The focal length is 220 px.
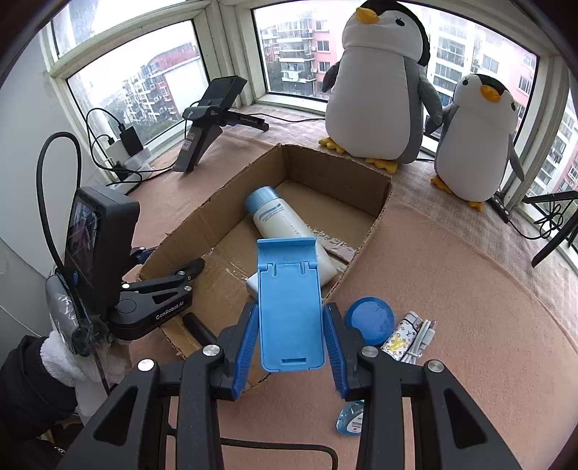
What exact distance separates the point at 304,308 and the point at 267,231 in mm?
146

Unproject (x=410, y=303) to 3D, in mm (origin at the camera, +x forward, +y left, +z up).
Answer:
(211, -130, -56)

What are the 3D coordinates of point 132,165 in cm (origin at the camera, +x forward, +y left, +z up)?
(36.8, 33.9, 18.5)

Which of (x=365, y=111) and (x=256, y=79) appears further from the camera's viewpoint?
(x=256, y=79)

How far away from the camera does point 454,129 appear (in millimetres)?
222

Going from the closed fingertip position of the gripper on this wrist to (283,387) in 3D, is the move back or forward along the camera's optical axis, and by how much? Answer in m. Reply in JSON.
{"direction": "forward", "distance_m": 0.053}

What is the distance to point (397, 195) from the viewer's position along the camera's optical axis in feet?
0.980

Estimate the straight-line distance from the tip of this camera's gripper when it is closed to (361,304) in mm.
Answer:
104

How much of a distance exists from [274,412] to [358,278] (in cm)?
16.5

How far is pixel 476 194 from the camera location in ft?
0.824

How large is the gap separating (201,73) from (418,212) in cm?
64.1

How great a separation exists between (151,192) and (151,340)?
0.961 feet

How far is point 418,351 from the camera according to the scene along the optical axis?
0.173 m

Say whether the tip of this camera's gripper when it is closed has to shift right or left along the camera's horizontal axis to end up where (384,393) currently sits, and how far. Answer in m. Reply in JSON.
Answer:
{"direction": "right", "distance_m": 0.028}

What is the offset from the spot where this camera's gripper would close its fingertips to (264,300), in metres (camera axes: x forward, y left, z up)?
(-0.014, 0.014, 0.010)

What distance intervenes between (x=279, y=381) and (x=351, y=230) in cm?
18.7

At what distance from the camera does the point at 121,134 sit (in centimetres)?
33.2

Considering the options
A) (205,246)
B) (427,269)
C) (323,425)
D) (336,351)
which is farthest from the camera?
(205,246)

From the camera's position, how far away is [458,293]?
8.13 inches

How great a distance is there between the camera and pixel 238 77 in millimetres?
321

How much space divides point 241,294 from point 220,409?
0.414ft

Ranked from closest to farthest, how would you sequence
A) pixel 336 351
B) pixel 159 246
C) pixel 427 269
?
pixel 336 351, pixel 159 246, pixel 427 269

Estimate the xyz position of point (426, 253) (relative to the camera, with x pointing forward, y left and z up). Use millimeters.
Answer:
(240, -169, -3)

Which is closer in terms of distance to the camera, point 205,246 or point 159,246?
point 159,246

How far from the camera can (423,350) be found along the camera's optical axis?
182 millimetres

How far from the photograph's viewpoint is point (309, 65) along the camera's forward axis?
0.400 m

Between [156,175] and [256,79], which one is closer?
[156,175]
